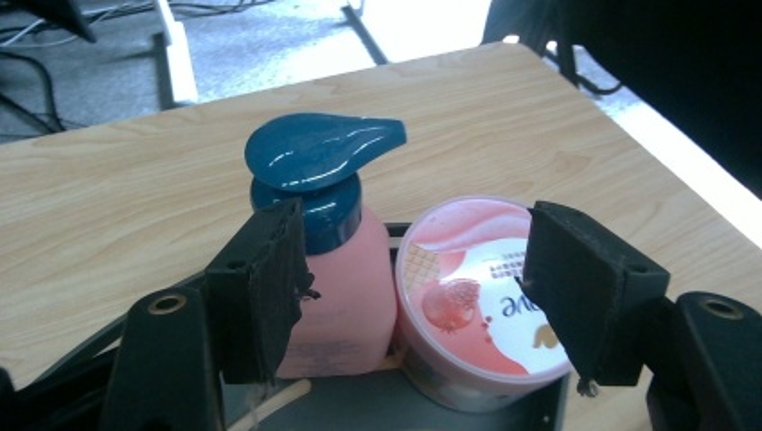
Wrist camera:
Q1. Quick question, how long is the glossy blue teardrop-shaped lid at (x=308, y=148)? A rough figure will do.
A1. It comes to about 4 centimetres.

